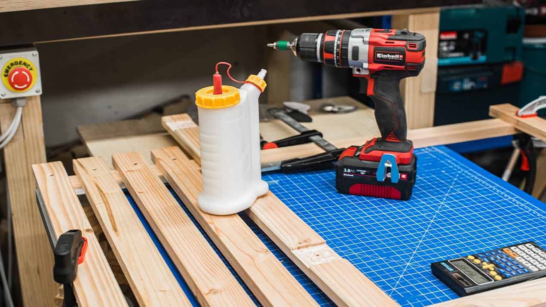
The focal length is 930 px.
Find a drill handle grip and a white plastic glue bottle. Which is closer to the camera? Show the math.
Drill handle grip: at (387, 105), depth ≈ 134.2 cm
White plastic glue bottle: at (230, 144), depth ≈ 120.0 cm
Compare the depths: 120.0 < 134.2
Closer: white plastic glue bottle
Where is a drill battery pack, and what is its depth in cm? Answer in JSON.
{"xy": [367, 173], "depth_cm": 133.8}
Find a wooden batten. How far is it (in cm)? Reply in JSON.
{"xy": [128, 237], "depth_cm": 120.2}
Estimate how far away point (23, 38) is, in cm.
138.0
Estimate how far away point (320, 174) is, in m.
1.435
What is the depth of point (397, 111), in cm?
134.5
